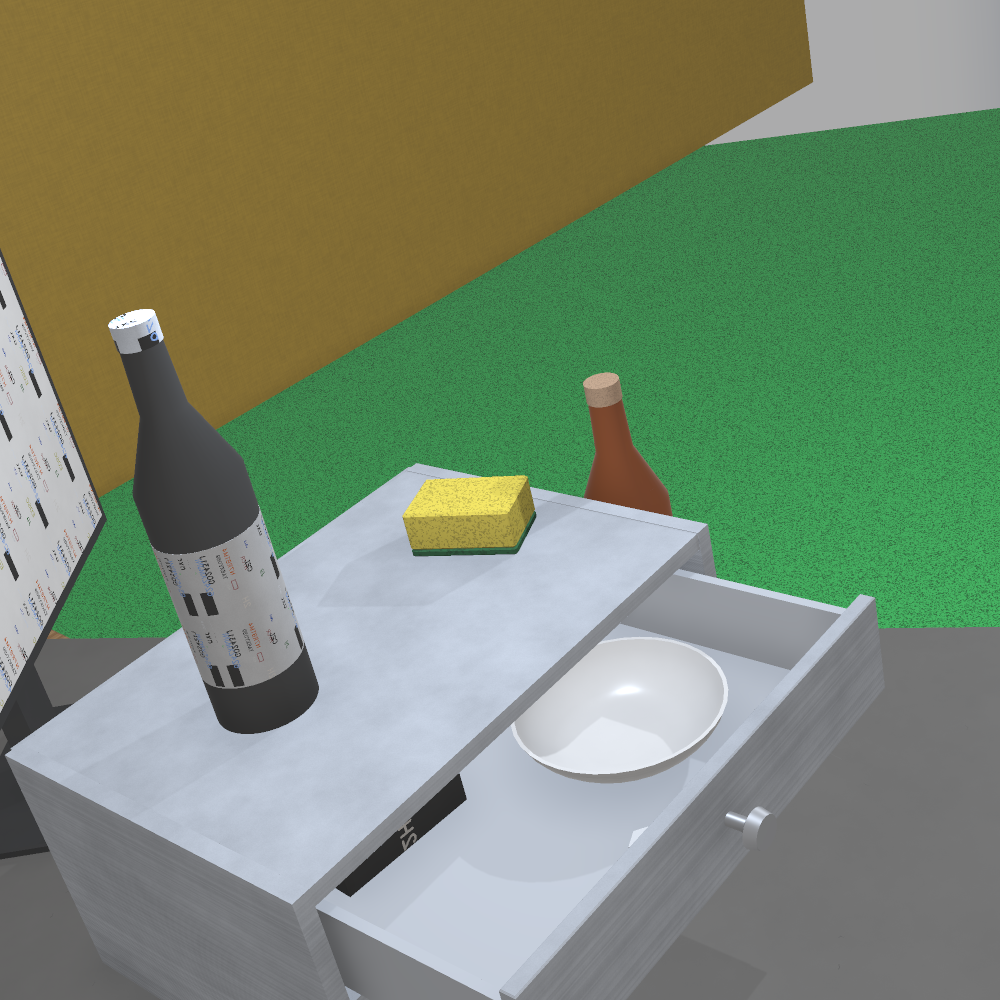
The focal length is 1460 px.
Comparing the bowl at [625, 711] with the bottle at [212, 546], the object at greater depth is the bowl.
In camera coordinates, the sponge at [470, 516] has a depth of 115.4cm.
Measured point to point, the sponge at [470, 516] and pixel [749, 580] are 177.6cm apart.
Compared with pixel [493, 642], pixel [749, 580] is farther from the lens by 179.0cm.
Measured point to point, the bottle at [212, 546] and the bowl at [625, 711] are 34.7cm apart.
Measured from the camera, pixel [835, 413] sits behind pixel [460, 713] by 238.4cm.
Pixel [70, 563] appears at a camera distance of 147.2cm.
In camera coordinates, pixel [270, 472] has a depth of 375.2cm.
